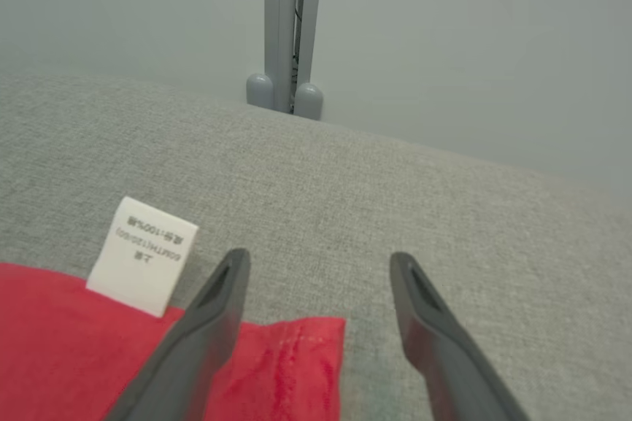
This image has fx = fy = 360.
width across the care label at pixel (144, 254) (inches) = 1
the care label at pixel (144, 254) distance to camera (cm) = 11
